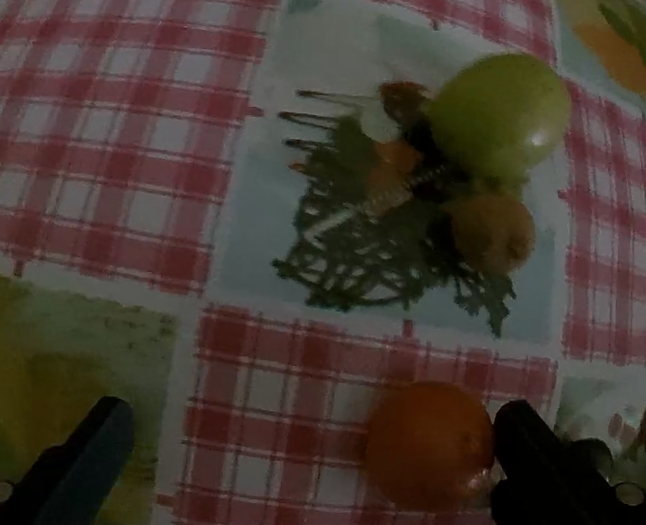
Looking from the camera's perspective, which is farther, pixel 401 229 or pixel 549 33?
pixel 549 33

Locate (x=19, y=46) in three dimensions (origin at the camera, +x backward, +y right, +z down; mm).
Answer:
(-121, -117, -85)

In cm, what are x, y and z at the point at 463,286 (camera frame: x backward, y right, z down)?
(-13.5, 4.5, 0.8)

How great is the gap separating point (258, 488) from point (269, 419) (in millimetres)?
22

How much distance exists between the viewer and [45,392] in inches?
4.19

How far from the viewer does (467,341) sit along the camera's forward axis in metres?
0.132

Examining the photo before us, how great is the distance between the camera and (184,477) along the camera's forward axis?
0.362ft

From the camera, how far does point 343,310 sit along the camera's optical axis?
0.416 ft

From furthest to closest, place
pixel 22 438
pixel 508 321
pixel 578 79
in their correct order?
1. pixel 578 79
2. pixel 508 321
3. pixel 22 438

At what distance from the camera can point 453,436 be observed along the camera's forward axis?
100mm

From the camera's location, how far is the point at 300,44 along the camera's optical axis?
0.457ft

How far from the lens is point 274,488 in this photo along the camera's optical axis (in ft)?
0.375

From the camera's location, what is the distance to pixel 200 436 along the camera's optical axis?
0.113 meters

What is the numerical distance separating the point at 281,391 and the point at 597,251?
132 mm

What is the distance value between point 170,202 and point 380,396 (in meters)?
0.086

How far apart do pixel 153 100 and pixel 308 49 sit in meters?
0.056

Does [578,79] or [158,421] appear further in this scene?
[578,79]

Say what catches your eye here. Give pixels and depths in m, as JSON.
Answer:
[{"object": "orange", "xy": [429, 443], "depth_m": 0.100}, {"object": "apple", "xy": [499, 114], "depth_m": 0.113}, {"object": "brown fruit", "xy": [491, 230], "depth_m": 0.118}]
